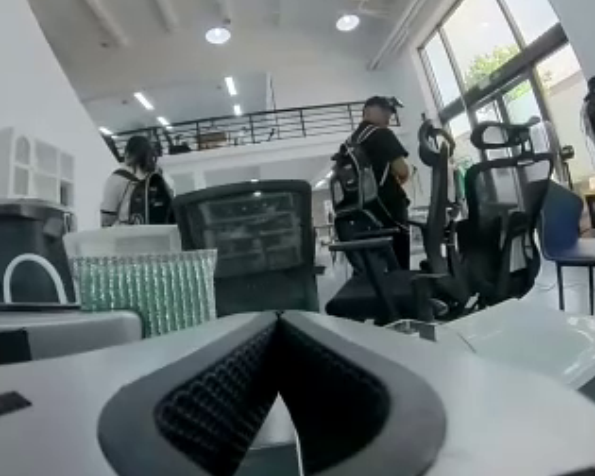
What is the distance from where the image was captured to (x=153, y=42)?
4.493 meters

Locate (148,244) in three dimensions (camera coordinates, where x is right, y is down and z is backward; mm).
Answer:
(-559, 42, -1013)

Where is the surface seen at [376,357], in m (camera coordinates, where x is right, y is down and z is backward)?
(0.022, 0.034, -0.080)

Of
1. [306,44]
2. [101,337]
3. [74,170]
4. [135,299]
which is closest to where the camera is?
[101,337]

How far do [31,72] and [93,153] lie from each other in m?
1.417

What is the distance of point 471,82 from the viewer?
4376 millimetres

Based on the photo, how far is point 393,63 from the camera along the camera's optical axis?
6034mm

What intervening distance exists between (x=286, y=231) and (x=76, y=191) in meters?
2.948

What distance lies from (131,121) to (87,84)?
1.219m

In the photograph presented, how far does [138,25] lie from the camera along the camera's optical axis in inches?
166.04

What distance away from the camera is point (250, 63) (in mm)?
5300

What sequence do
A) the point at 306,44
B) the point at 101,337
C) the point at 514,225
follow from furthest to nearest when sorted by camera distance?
the point at 306,44 > the point at 514,225 > the point at 101,337

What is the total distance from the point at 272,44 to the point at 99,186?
4666 millimetres

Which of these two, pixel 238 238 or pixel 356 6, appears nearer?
pixel 238 238

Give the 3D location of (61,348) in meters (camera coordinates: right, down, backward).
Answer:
(-0.105, 0.056, -0.108)

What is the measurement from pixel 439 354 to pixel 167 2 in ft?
20.955

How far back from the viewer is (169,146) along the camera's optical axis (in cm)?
561.1

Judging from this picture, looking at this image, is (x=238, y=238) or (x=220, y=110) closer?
(x=238, y=238)

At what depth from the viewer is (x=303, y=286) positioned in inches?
42.90

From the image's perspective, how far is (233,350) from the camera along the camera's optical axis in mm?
87

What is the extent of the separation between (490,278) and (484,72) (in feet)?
15.653

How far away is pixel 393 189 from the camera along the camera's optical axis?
1.643m

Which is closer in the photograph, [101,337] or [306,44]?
[101,337]
